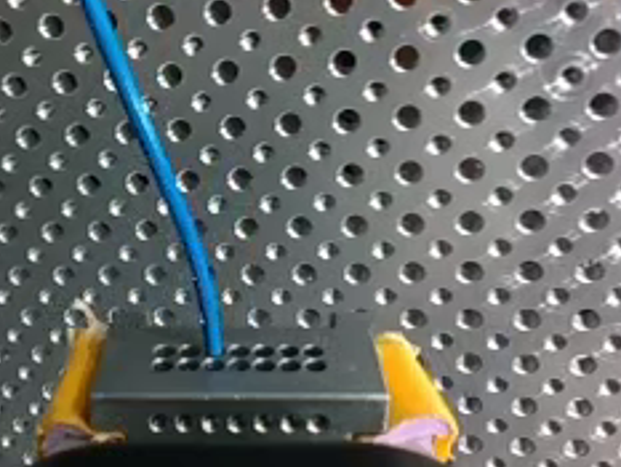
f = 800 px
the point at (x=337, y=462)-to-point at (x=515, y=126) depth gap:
7.3 inches.
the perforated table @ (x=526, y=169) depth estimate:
11.2 inches.
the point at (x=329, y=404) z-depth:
4.6 inches.
